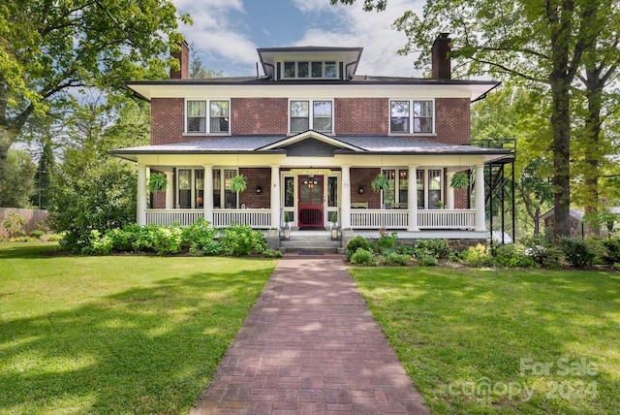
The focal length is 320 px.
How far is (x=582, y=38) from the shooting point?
36.1 ft

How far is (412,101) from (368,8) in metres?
7.62

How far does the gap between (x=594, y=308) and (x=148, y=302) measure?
808 centimetres

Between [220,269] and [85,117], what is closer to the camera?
[220,269]

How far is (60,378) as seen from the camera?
3246mm

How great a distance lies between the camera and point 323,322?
5.15 metres

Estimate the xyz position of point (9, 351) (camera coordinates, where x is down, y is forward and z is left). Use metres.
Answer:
(1.73, 3.86, 3.62)

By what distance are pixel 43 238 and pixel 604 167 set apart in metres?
27.9

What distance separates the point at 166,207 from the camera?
15016mm

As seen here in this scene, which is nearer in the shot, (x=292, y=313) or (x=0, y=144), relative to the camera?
(x=292, y=313)

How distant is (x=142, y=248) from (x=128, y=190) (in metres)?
3.24

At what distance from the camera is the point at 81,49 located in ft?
59.3

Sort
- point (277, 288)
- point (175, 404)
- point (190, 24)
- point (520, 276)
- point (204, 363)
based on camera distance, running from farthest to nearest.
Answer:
1. point (190, 24)
2. point (520, 276)
3. point (277, 288)
4. point (204, 363)
5. point (175, 404)

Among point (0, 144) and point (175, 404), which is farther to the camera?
point (0, 144)

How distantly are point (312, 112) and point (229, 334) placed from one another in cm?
1233

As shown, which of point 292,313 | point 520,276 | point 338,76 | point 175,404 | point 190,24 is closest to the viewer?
point 175,404

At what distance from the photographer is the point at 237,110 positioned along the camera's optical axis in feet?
49.5

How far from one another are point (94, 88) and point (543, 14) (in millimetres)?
25064

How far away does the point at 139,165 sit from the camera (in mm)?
12773

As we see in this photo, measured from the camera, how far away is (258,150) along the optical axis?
12297 mm

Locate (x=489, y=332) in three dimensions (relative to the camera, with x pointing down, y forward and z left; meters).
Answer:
(1.78, 4.61, -2.58)

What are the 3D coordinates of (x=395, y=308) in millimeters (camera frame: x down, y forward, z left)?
(1787, 5672, -1513)

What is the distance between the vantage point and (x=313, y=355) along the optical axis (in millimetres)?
3973
